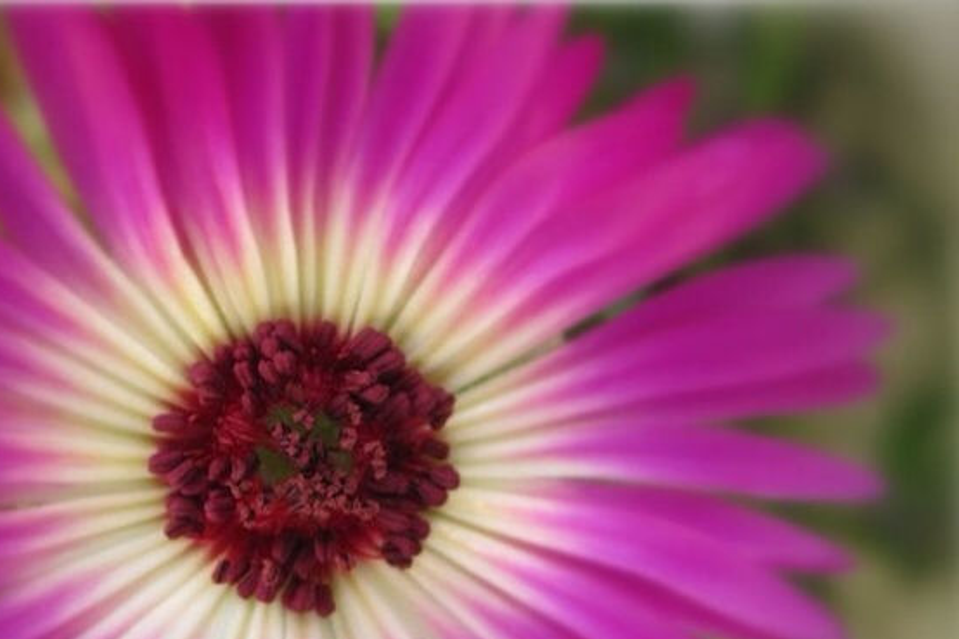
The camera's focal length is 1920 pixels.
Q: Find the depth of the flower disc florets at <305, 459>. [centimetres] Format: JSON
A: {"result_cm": 6.2}
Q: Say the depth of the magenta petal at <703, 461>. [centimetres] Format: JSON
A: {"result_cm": 6.2}
